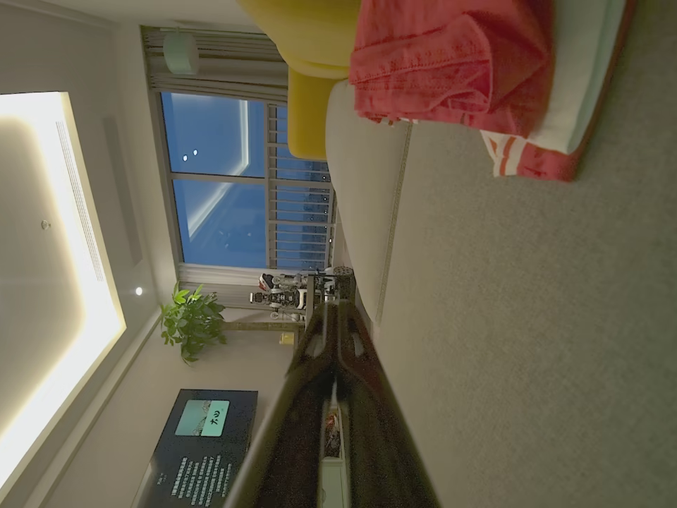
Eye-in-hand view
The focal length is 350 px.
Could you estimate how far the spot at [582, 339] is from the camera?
About 14.9 cm
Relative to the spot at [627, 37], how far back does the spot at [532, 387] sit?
About 5.5 cm
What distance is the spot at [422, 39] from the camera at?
About 17.9 cm
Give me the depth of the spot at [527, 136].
About 16.9 cm
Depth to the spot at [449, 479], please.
About 27.1 cm
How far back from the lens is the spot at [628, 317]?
About 12.9 cm
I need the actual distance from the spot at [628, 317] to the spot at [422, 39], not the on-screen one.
About 15.7 cm
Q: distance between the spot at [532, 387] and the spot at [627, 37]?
About 15.6 cm
